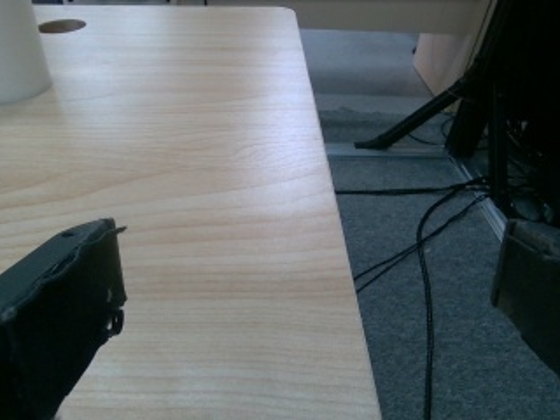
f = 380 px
[INFO] the spot at pixel column 529, row 245 vs the grey carpet at column 431, row 289 nearer: The spot at pixel column 529, row 245.
[INFO] the spot at pixel column 445, row 263 vs the spot at pixel column 496, row 88 nearer: The spot at pixel column 445, row 263.
[INFO] the spot at pixel column 104, row 63 vs the spot at pixel column 175, row 207 nearer: The spot at pixel column 175, row 207.
[INFO] the spot at pixel column 459, row 48 vs the spot at pixel column 224, row 403 nearer: The spot at pixel column 224, row 403.
[INFO] distance from the spot at pixel column 224, row 403 to the grey carpet at column 431, row 289: 938 millimeters.
[INFO] est. distance the spot at pixel column 529, row 245 to the spot at pixel column 175, row 207: 149 millimeters.
